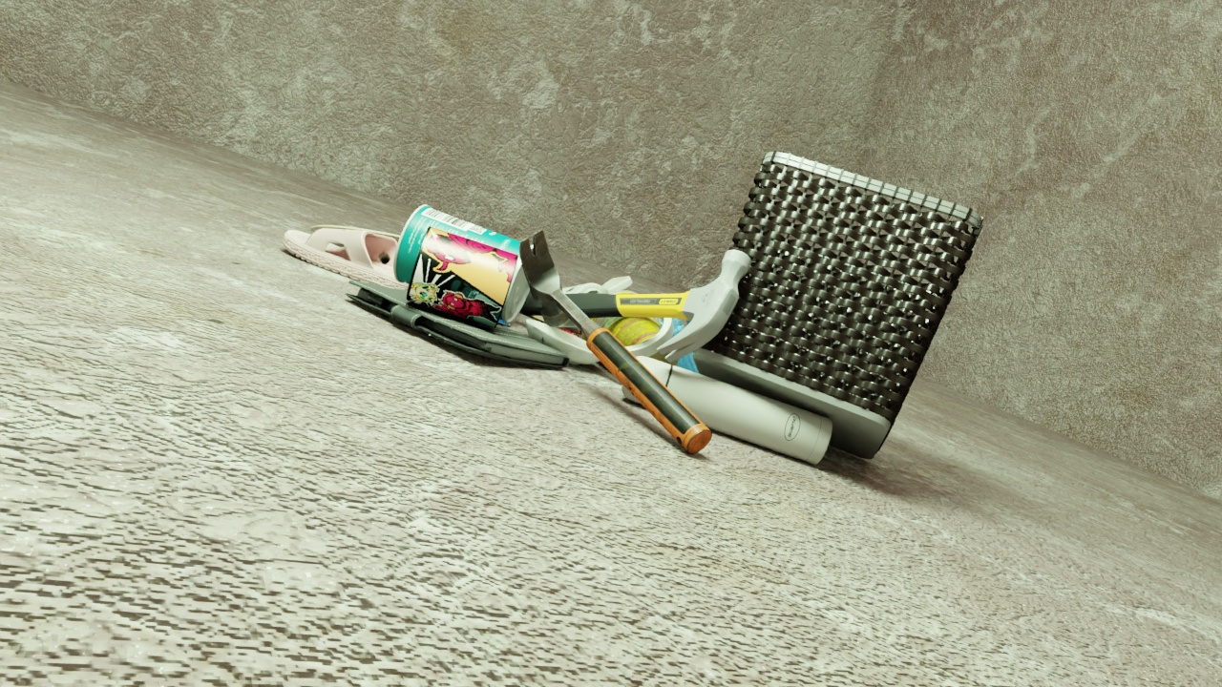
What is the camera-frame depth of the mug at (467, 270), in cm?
94.6
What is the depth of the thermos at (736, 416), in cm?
93.9
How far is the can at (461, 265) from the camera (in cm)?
105.3
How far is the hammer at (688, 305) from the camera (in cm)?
100.8
